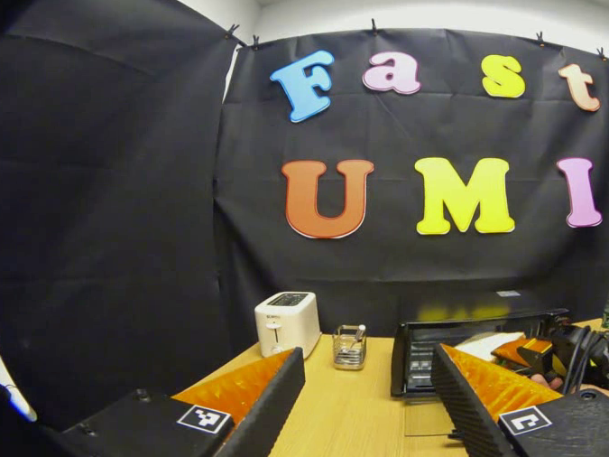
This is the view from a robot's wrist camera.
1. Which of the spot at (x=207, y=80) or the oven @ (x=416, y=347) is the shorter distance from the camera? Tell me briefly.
Between the spot at (x=207, y=80) and the oven @ (x=416, y=347), the lens is nearest to the oven @ (x=416, y=347).
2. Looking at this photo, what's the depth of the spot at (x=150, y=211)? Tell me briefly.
From the viewpoint of this photo, the spot at (x=150, y=211) is 0.752 m away.
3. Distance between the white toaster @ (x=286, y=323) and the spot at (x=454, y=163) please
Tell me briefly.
The spot at (x=454, y=163) lies at a distance from the white toaster @ (x=286, y=323) of about 0.754 m.
